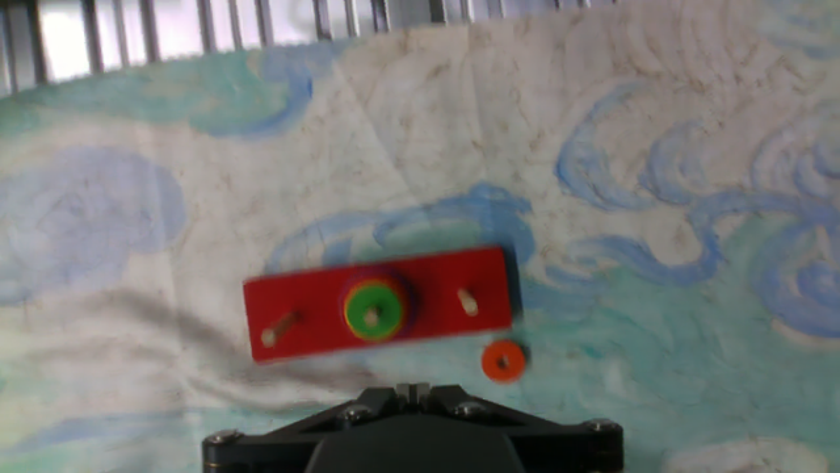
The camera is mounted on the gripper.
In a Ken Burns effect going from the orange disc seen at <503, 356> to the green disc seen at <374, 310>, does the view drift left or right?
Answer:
left
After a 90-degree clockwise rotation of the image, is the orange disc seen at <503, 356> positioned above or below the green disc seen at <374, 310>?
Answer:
below
